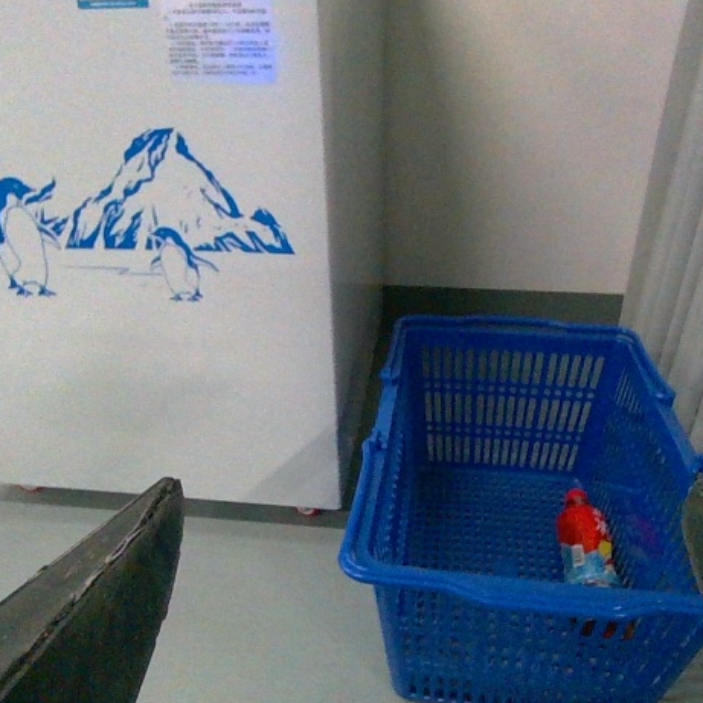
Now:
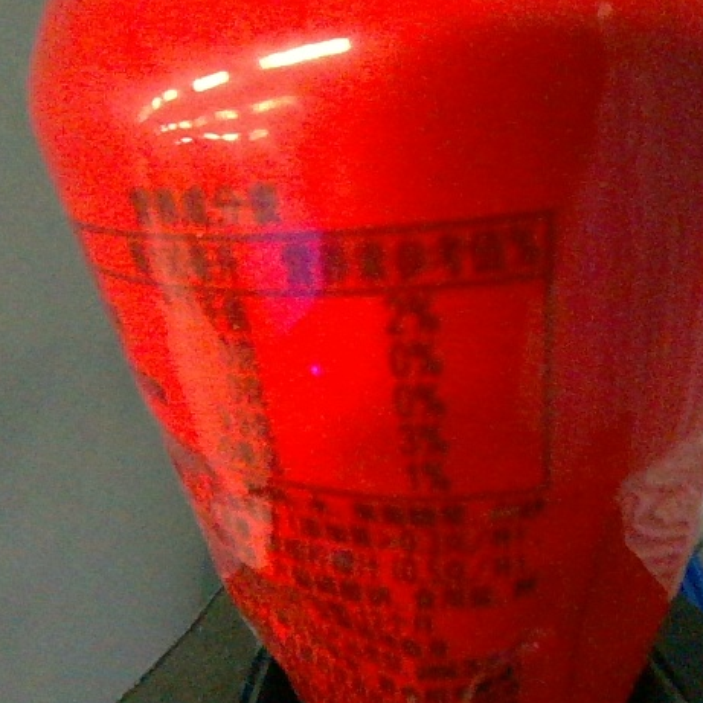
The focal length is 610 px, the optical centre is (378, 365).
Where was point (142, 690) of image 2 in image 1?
on the gripper
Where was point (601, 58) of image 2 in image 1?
out of view
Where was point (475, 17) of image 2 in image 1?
out of view
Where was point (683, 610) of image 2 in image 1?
on the gripper
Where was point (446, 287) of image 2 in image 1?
out of view
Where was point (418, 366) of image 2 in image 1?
out of view
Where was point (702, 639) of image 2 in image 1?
on the gripper
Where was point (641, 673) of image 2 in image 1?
on the gripper
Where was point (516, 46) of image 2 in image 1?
out of view
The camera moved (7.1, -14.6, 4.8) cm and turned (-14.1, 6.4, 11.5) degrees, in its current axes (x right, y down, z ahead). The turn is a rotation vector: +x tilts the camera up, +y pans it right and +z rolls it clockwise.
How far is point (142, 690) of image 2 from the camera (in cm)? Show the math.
Match in image 1: it moves with the camera, so can't triangulate
Estimated depth ≈ 6.3 cm
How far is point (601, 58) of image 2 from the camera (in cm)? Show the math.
Match in image 1: out of view, so can't triangulate
Estimated depth ≈ 4.8 cm
